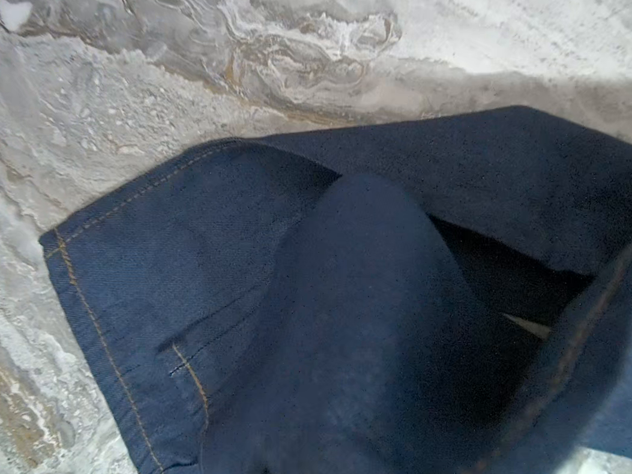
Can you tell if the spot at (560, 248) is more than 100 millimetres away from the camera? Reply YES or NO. YES
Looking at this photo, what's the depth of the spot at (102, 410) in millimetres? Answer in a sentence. I'd say 219 millimetres.
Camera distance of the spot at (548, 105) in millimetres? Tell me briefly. About 237 millimetres.
